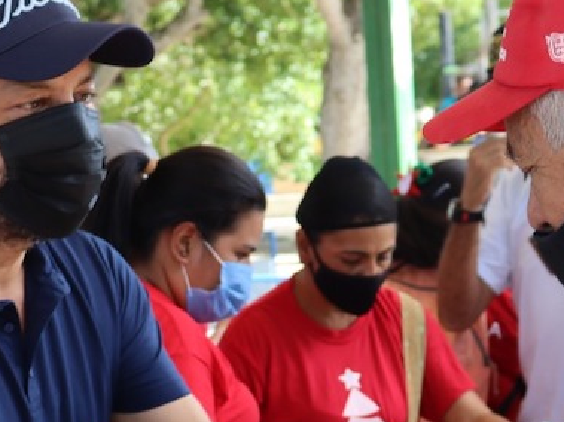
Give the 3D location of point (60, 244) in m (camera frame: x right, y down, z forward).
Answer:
(-0.36, 0.05, 2.43)

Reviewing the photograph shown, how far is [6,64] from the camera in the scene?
2.21 m

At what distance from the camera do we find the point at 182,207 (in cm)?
368

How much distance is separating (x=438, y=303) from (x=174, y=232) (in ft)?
5.84

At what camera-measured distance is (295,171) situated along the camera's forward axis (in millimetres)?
26908

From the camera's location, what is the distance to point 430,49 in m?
36.6

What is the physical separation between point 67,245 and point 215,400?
1.04 m

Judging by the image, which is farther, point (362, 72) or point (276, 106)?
point (276, 106)

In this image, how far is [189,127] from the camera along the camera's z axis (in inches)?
935

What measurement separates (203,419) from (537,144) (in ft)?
3.53

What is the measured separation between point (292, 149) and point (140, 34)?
23.8m

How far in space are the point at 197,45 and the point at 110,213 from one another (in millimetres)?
15343

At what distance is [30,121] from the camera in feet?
7.52

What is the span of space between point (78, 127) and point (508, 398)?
3224mm

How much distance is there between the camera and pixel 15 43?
2.21 metres

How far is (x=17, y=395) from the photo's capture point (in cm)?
213

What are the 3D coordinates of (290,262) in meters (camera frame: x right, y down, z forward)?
(0.09, 0.54, 15.91)

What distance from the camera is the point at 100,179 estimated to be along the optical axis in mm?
2399

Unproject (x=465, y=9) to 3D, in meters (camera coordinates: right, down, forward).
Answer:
(3.92, -4.33, 33.03)
